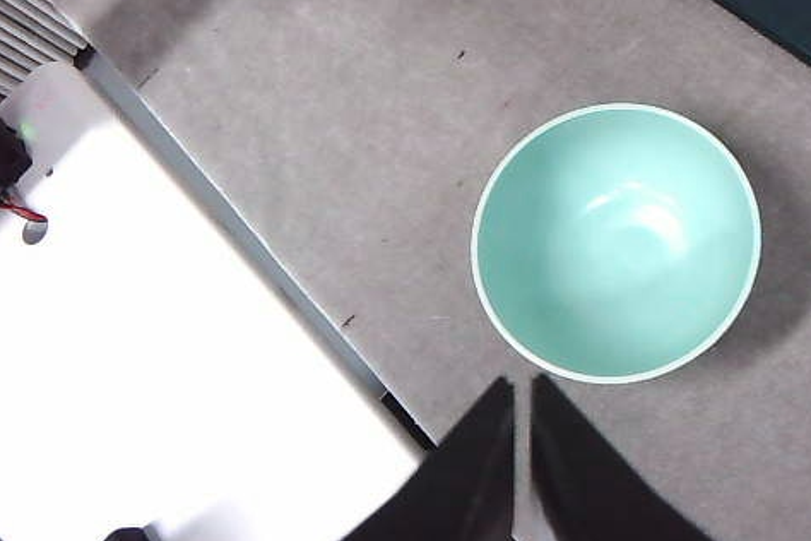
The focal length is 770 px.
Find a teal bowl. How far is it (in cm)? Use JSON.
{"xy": [616, 235], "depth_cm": 37.3}
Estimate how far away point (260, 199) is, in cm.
43.9
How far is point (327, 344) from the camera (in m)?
0.403
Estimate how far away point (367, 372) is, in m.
0.396
